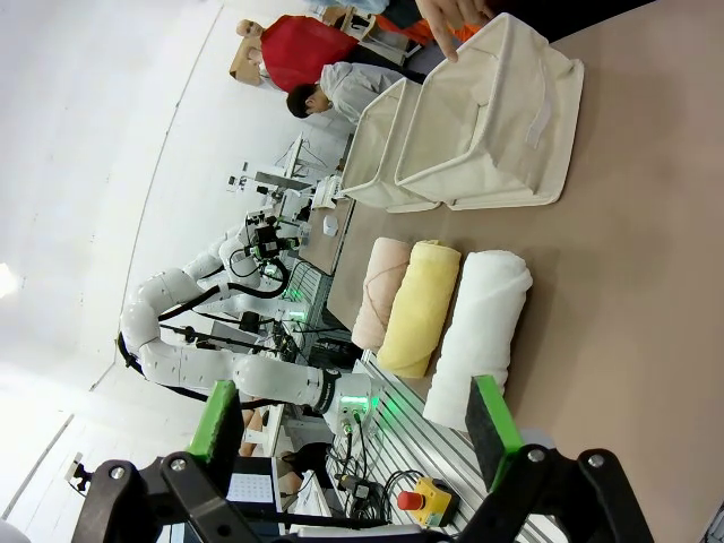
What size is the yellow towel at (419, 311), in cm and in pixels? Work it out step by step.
Actual size ~ 21.3 cm
Edge pixels: (400, 376), (440, 244)
Apparent size = sqrt((440 - 400)**2 + (376 - 244)**2) = 138 px
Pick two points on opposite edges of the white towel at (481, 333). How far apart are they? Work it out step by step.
Actual size ~ 20.8 cm
Edge pixels: (455, 428), (504, 251)
Apparent size = sqrt((504 - 455)**2 + (428 - 251)**2) = 184 px
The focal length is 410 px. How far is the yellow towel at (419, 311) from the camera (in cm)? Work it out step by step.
Distance = focal length * actual size / apparent size = 410 * 21.3 / 138 = 63.3 cm
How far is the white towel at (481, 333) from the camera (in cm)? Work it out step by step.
Distance = focal length * actual size / apparent size = 410 * 20.8 / 184 = 46.3 cm
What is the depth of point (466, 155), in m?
0.438
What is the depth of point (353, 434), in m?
1.099
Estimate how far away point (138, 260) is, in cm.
410.6
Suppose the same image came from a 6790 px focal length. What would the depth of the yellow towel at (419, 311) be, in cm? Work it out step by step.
Distance = focal length * actual size / apparent size = 6790 * 21.3 / 138 = 1048.0 cm
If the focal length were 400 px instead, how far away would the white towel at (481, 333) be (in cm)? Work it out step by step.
Distance = focal length * actual size / apparent size = 400 * 20.8 / 184 = 45.2 cm
